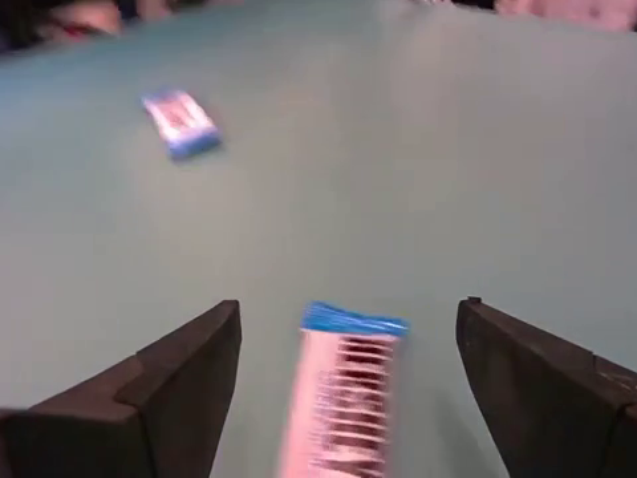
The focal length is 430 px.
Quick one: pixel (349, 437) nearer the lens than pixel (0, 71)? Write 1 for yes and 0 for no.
1
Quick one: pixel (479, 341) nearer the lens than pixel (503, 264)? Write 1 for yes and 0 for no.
1
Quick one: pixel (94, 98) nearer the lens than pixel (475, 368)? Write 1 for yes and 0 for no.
0
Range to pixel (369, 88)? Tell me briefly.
That's 30.6 cm.
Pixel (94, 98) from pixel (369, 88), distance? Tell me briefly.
They're about 22.5 cm apart.
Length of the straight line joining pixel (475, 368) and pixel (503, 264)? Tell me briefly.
8.6 cm
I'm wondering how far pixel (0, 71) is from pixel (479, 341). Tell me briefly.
The distance is about 52.6 cm.
